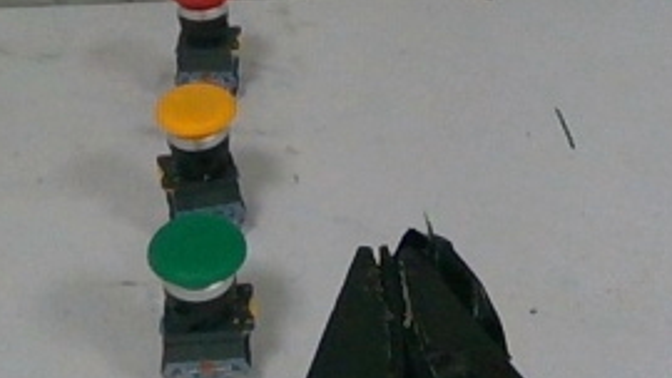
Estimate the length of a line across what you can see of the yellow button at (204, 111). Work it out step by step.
True size ≈ 3.6 cm
Opposite edges: (158, 111), (235, 111)
Size in pixels = 235 - 158 = 77 px
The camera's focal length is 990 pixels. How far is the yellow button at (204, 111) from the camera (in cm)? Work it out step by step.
Distance = focal length · true size / size in pixels = 990 · 3.6 / 77 = 46.3 cm
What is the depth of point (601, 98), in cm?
59.0
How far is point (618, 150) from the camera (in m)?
0.55
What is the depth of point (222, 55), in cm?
57.9
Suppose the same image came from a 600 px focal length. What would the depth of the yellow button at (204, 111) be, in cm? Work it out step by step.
Distance = focal length · true size / size in pixels = 600 · 3.6 / 77 = 28.1 cm
